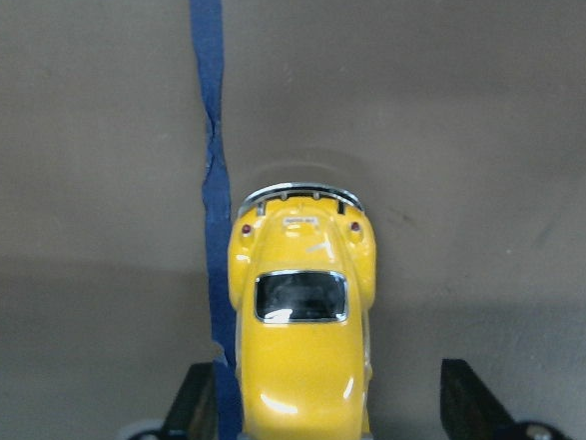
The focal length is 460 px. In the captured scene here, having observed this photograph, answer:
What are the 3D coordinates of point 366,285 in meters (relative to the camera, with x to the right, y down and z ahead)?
(0.024, 0.021, 0.148)

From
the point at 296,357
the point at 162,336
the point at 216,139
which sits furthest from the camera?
the point at 162,336

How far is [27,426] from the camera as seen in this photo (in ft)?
0.649

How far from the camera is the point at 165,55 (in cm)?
14.8

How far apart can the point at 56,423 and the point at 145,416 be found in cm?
3.9

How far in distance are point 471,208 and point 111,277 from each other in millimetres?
133

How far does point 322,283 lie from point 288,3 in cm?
8.6

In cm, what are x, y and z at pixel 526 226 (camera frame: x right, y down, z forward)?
(8.1, 0.2, 15.9)

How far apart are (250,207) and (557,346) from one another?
0.126 m

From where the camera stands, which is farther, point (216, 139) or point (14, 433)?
point (14, 433)

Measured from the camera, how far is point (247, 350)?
0.137m

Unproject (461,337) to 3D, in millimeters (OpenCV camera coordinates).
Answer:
(63, 44, 173)

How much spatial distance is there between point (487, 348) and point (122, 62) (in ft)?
0.540

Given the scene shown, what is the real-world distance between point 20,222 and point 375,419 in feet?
0.511

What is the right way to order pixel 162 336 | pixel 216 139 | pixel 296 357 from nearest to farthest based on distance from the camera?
pixel 296 357 → pixel 216 139 → pixel 162 336

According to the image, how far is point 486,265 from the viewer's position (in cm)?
16.4

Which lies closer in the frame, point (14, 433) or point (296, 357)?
point (296, 357)

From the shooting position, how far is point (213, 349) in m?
0.181

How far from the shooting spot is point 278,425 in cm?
13.2

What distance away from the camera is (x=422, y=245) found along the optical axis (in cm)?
16.3

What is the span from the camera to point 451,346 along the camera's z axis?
175 millimetres

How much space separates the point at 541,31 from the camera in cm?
13.9
